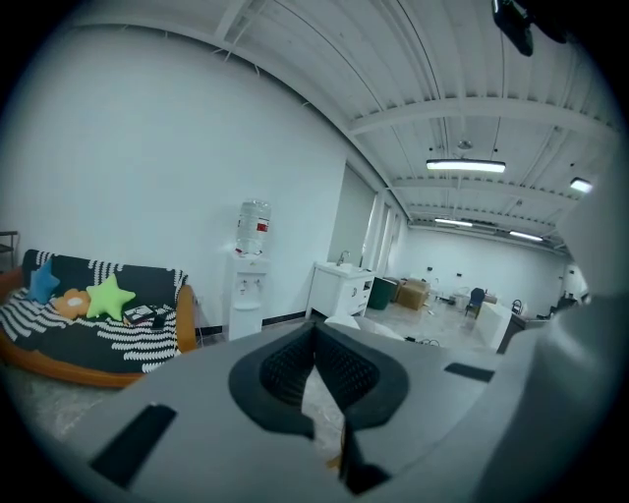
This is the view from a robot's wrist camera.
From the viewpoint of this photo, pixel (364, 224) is 3.0m away.
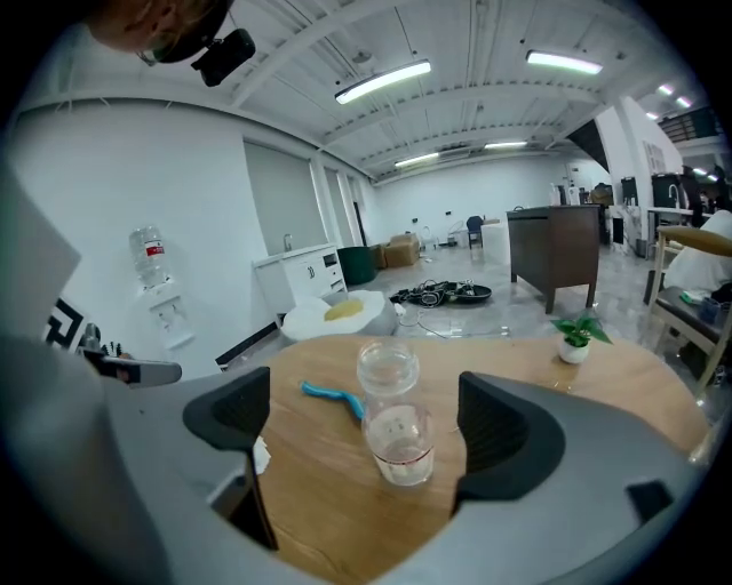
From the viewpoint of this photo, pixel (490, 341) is 0.3m away.
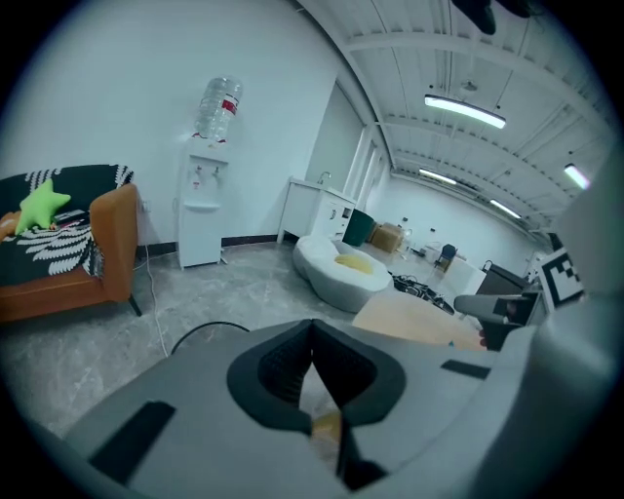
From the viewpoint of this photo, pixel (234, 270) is 1.0m away.
